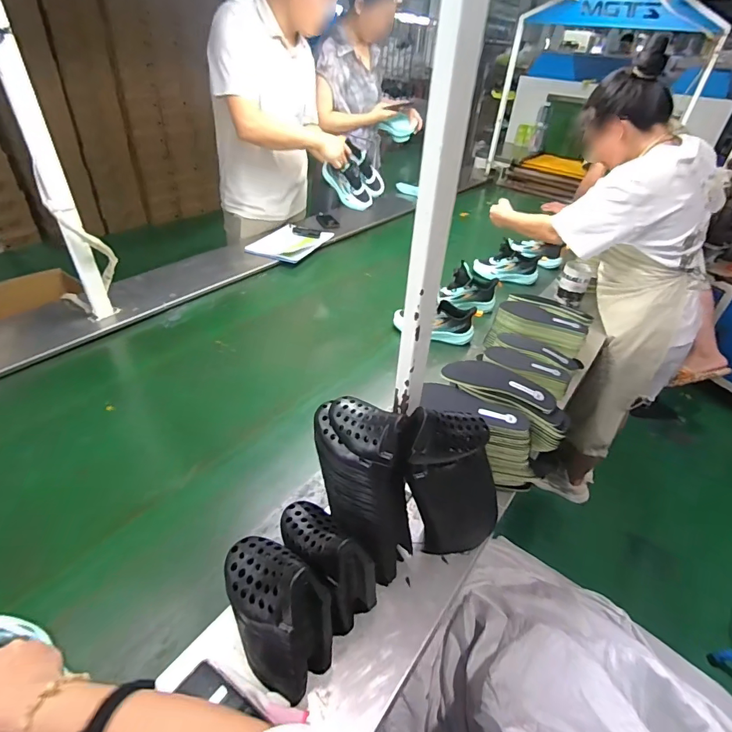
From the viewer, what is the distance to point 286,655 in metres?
0.446

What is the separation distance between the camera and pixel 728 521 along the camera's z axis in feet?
5.225

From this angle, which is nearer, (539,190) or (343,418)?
(343,418)

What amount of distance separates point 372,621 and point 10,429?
753 mm

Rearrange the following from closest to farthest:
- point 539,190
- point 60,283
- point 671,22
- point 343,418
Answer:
point 343,418 → point 60,283 → point 671,22 → point 539,190

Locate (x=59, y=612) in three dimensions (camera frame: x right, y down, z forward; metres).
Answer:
(-0.415, 0.333, 0.574)

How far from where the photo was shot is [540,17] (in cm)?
208.2

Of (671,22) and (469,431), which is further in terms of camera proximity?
(671,22)

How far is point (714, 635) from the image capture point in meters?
1.157

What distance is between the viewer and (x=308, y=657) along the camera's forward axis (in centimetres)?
47.2

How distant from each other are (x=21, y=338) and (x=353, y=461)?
3.185ft

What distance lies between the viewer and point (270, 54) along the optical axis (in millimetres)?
1264

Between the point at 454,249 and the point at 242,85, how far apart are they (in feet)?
5.019

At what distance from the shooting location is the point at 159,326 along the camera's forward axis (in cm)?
111.0

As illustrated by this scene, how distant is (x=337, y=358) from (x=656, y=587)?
46.55 inches

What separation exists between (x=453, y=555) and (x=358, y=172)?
4.042 feet

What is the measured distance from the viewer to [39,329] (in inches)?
41.42

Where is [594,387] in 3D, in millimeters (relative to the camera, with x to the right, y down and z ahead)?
(675, 63, 1253)

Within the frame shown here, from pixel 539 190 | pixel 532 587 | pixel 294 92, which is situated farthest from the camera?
pixel 539 190

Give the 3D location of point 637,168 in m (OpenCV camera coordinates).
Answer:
(0.683, -0.497, 1.069)

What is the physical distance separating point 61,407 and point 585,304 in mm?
1386

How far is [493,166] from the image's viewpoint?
245.2 cm

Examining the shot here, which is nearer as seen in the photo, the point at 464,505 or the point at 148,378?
the point at 464,505
